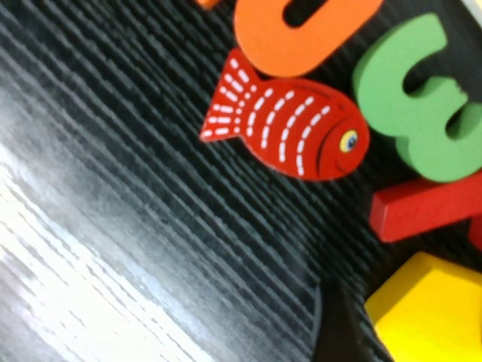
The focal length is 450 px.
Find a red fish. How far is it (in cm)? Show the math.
Location: (294, 124)
Endpoints: (214, 92), (365, 153)
Apparent size = sqrt((365 - 214)^2 + (153 - 92)^2) = 163 px
Physical size ≈ 3.8 cm
Distance from the camera = focal length * physical size / apparent size = 450 * 3.8 / 163 = 10.5 cm
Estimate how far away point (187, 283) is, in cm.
13.1
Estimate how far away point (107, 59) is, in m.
0.115
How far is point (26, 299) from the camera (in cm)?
13.3
